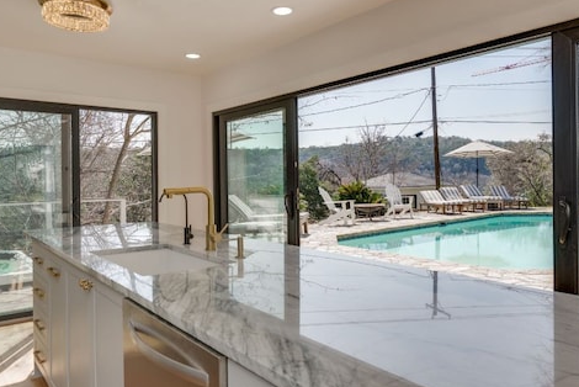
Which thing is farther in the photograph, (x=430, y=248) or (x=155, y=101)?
(x=430, y=248)

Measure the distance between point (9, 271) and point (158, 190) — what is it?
1.51 m

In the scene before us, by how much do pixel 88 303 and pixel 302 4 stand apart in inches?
87.0

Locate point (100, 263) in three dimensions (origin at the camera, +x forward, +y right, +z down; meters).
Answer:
(1.75, -0.76, 0.28)

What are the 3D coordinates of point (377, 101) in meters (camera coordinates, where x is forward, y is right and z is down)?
(8.01, 1.62, -1.70)

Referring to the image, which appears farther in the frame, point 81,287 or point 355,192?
point 355,192

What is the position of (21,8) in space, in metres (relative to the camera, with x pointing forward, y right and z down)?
(2.80, -1.78, -1.23)

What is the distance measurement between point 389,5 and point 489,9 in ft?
2.27

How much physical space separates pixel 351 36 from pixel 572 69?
1477 millimetres

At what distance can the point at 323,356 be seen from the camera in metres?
0.83

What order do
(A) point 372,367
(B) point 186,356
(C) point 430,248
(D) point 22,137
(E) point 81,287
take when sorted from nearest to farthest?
(A) point 372,367
(B) point 186,356
(E) point 81,287
(D) point 22,137
(C) point 430,248

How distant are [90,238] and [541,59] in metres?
3.47

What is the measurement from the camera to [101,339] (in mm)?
1633

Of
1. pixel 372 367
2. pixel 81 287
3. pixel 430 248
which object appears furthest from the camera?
pixel 430 248

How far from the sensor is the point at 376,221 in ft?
30.5

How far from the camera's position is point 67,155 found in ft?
13.4

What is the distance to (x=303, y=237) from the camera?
7.47 meters

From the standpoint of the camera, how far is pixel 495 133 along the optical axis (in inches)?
256

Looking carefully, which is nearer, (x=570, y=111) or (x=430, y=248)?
(x=570, y=111)

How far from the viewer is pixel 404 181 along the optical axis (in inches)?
382

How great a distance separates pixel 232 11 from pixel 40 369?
2601 millimetres

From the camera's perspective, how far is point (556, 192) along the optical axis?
220 cm

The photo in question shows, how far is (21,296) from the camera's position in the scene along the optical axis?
3916mm
